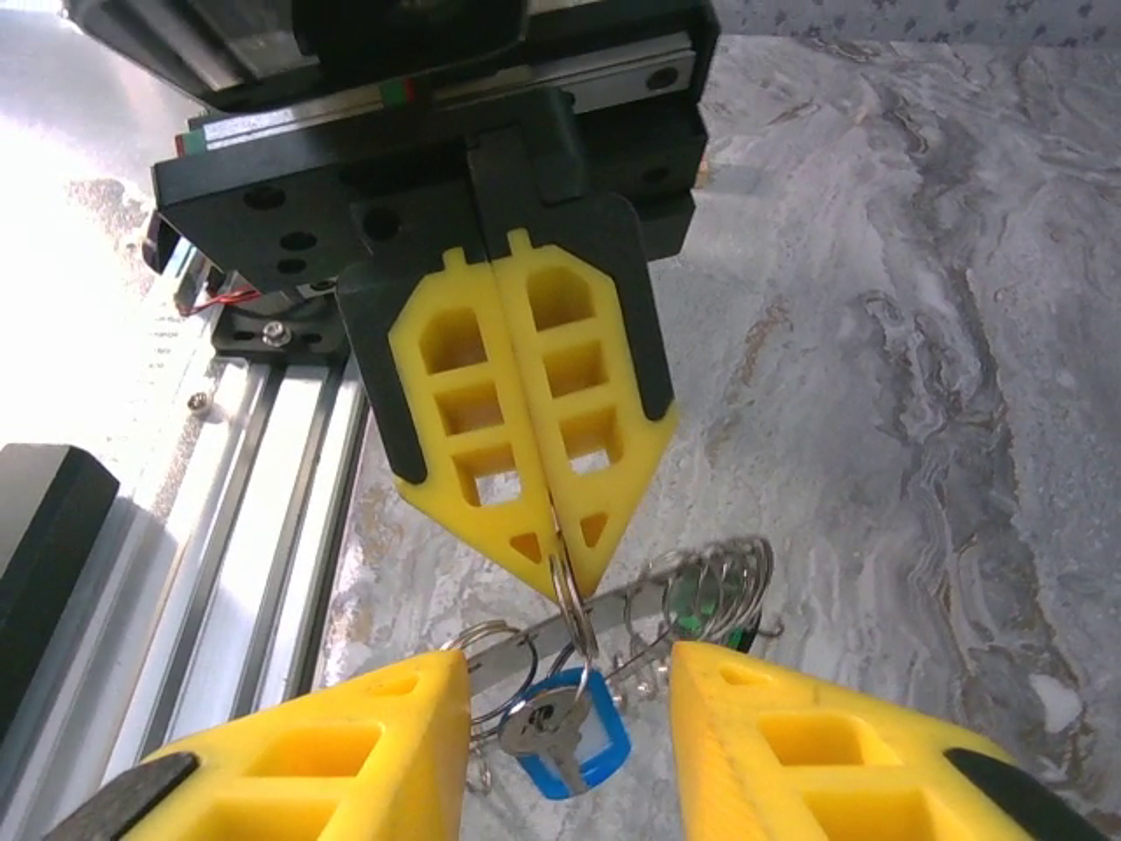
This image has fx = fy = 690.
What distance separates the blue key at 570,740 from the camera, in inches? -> ~5.1 inches
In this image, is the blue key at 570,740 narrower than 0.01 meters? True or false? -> False
